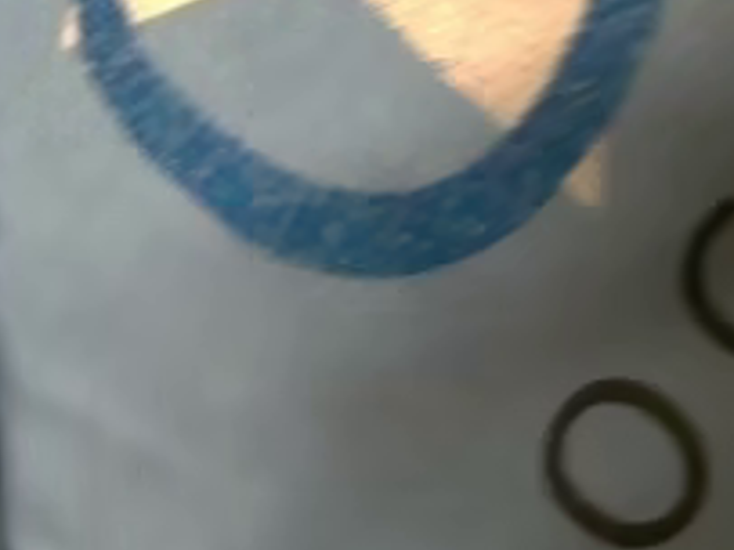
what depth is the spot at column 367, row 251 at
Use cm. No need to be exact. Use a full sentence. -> Along the camera's viewing axis, the spot at column 367, row 251 is 11 cm out.
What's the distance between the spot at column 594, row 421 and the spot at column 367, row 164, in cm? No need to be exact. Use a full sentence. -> The 3D distance between the spot at column 594, row 421 and the spot at column 367, row 164 comes to 3 cm.
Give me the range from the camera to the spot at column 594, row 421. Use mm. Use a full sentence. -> The depth of the spot at column 594, row 421 is 106 mm.
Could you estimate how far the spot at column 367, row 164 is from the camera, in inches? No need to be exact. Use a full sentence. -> The range from the camera to the spot at column 367, row 164 is 4 in.
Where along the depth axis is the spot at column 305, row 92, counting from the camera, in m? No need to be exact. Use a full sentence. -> From the viewpoint of this photo, the spot at column 305, row 92 is 0.11 m away.
